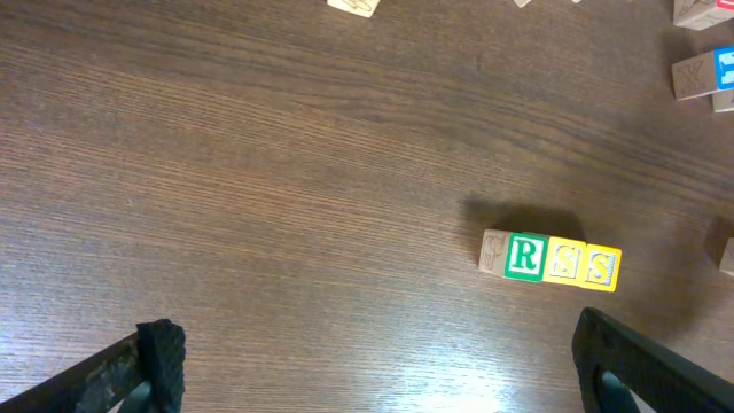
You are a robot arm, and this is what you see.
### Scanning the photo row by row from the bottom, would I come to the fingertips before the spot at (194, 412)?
no

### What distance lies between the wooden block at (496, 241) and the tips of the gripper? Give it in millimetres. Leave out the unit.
179

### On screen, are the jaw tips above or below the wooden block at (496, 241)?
below

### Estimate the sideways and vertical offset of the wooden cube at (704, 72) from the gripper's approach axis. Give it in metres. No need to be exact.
0.26 to the right; 0.04 up

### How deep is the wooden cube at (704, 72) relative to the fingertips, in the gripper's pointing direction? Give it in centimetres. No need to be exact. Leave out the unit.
23

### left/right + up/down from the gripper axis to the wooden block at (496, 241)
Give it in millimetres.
87 to the right; 59 down

